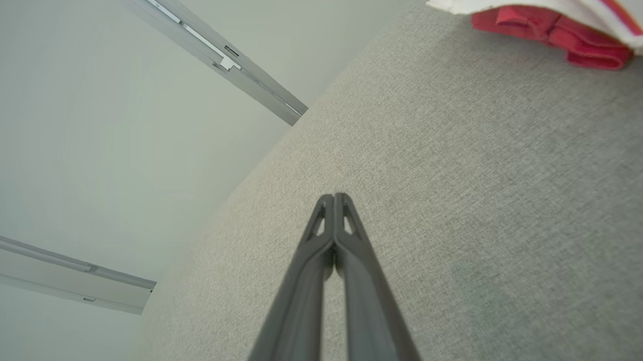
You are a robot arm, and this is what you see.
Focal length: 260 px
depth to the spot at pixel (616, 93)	12.0 cm
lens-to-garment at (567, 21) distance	12.6 cm
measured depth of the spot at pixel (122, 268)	105.2 cm
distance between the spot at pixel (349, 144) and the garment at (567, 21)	17.2 cm
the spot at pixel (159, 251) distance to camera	102.6 cm
